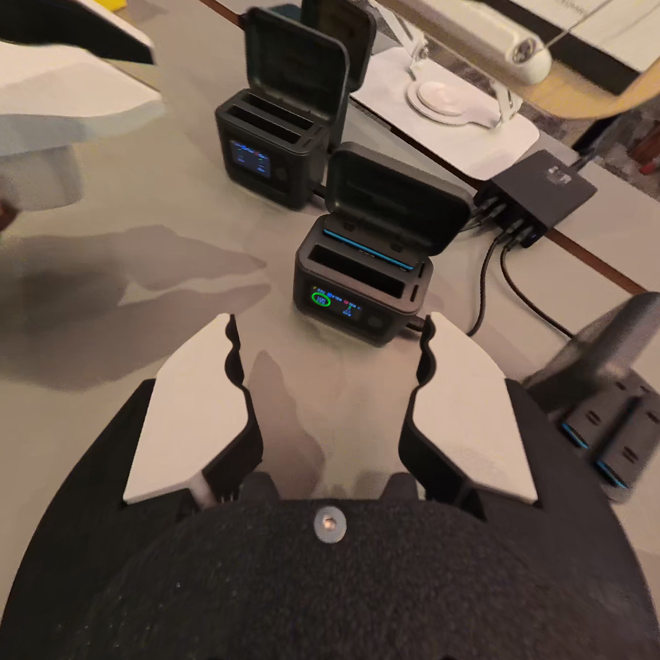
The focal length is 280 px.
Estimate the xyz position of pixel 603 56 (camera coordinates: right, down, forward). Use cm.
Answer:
(16.1, -16.1, 16.3)

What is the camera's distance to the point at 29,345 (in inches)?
6.24

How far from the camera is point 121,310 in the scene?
0.574 ft

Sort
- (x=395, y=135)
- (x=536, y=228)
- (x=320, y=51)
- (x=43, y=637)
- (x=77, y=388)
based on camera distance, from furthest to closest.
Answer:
(x=395, y=135) → (x=536, y=228) → (x=320, y=51) → (x=77, y=388) → (x=43, y=637)

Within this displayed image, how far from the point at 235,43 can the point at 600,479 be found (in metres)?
0.508

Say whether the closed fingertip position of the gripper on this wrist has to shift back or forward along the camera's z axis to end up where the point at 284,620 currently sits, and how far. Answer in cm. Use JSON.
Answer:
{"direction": "back", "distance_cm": 10.5}

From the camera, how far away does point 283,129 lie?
0.196 m

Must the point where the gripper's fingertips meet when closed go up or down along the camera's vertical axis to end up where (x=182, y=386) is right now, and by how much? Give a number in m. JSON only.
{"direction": "down", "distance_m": 0.026}

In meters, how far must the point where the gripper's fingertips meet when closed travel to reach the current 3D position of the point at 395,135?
0.263

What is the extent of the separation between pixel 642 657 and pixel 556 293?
263 mm

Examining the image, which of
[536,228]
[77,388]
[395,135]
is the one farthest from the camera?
[395,135]

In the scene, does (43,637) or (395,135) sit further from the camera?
(395,135)

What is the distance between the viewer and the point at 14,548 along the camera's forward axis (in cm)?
12.3

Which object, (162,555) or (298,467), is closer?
(162,555)

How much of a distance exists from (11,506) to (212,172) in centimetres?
24.7

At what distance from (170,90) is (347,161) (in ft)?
0.846

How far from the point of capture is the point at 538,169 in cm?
26.5

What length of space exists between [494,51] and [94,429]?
329 millimetres

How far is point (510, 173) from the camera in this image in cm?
25.5

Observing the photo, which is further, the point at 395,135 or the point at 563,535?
the point at 395,135

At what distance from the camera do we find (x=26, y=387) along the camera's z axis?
0.150 m

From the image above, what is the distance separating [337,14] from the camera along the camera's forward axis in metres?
0.216

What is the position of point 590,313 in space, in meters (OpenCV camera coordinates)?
(0.221, -0.014, 0.235)

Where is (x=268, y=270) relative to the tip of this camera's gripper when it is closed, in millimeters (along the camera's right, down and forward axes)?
(-45, -36, 60)

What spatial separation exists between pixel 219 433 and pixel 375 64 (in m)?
0.461

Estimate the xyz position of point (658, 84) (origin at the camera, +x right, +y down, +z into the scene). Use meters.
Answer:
(0.188, -0.141, 0.159)

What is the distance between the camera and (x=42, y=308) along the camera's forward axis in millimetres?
168
